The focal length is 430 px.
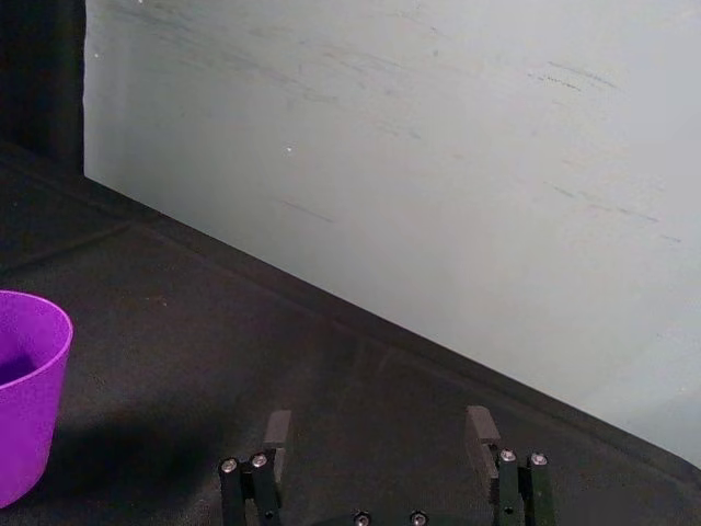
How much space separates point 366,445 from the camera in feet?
0.954

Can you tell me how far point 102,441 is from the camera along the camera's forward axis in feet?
0.773

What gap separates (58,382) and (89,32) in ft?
2.668

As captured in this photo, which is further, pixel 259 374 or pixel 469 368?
pixel 469 368

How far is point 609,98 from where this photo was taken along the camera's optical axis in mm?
553

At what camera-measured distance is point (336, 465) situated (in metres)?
0.270

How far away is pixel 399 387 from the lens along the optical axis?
1.145 feet

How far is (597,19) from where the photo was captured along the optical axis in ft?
1.735

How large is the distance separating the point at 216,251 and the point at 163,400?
0.189 m

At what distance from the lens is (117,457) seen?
231 millimetres

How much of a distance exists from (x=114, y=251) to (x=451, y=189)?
18.46 inches

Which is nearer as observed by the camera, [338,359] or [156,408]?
[156,408]

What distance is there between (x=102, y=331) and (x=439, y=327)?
558 millimetres

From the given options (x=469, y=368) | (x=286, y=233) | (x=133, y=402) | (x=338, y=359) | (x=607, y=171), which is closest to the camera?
(x=133, y=402)

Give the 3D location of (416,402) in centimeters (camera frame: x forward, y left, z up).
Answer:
(34.1, -5.3, -11.0)

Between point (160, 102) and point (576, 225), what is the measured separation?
72.1 cm

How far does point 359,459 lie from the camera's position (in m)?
0.279

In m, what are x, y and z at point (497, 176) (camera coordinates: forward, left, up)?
(0.631, -0.217, 0.127)

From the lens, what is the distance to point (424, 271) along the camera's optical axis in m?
0.719

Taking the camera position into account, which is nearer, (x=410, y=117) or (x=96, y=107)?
(x=410, y=117)

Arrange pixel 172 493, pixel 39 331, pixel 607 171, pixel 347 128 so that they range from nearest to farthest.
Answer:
1. pixel 39 331
2. pixel 172 493
3. pixel 607 171
4. pixel 347 128

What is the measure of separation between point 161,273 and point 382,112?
1.380 feet

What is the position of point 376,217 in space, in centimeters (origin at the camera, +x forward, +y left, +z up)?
(71.1, -4.3, 7.6)
